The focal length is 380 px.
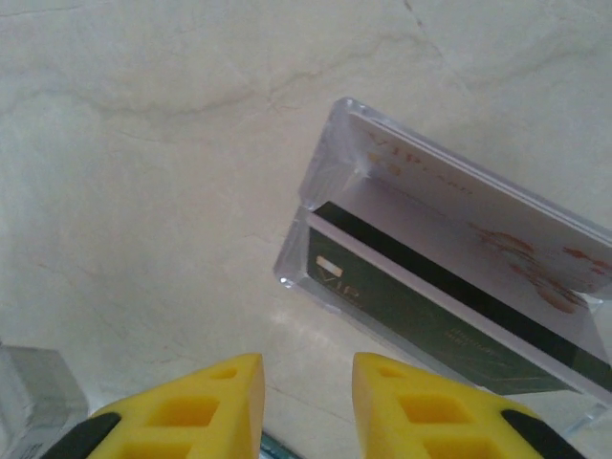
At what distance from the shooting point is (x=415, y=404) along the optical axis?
7.0 centimetres

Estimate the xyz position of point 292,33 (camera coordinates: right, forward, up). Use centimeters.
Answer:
(-0.4, 16.4, 8.6)

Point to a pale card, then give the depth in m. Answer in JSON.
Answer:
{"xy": [478, 220], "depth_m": 0.110}

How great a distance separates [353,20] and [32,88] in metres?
0.21

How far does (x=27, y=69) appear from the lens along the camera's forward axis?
231mm

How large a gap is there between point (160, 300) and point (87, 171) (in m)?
0.09

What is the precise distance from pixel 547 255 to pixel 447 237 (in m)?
0.03

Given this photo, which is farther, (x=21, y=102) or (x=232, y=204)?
(x=21, y=102)

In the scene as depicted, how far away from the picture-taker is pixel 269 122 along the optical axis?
0.18m

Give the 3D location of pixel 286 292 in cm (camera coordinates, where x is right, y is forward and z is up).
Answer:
(-0.8, 18.9, -3.1)

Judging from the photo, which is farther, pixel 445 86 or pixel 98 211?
pixel 98 211

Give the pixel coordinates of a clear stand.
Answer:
(325, 191)

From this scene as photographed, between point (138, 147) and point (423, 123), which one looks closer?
point (423, 123)

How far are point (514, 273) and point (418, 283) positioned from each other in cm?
3.7

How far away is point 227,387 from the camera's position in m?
0.07

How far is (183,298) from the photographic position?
217 millimetres

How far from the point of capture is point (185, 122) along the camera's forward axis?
0.19m

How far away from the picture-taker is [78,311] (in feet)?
0.84

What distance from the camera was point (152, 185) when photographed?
0.21 metres
